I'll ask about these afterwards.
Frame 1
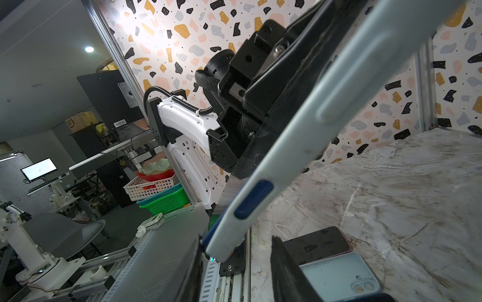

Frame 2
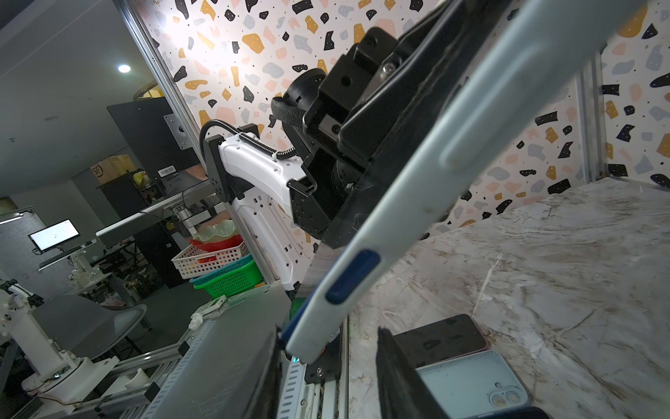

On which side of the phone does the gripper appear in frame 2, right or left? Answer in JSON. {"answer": "left"}
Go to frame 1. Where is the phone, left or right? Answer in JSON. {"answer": "right"}
